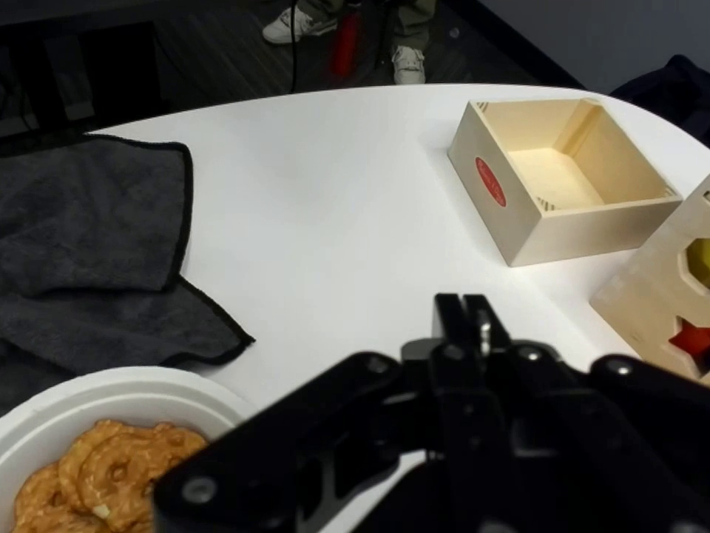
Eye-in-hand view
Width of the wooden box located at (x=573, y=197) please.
14.9 centimetres
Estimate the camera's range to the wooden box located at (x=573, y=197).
48.9 centimetres
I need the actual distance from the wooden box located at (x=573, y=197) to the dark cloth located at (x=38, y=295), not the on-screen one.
42.7 centimetres
